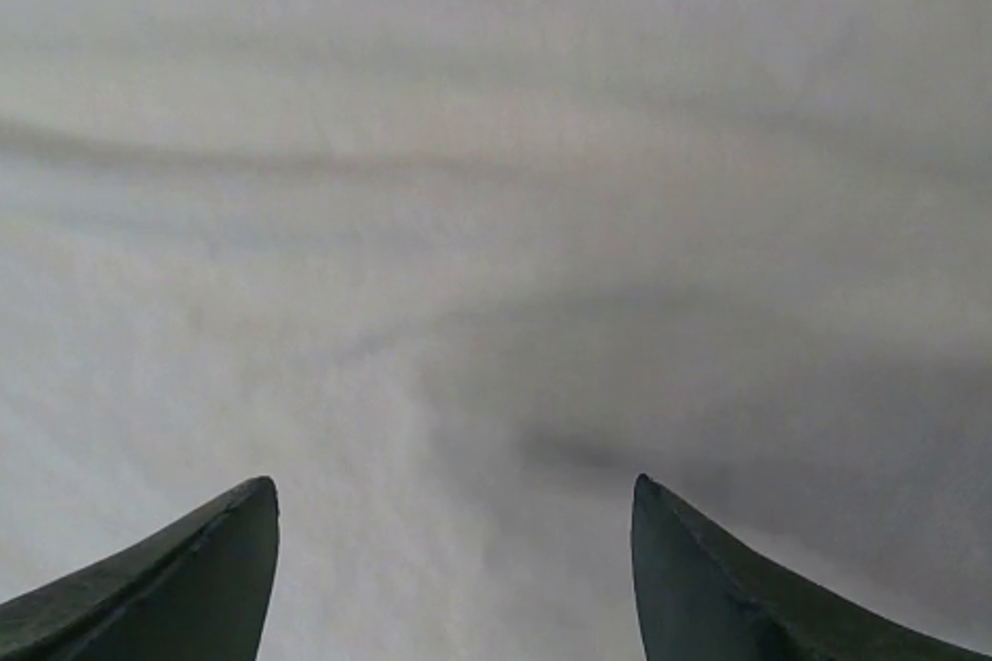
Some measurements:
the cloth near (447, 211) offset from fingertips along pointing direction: 2.0 inches
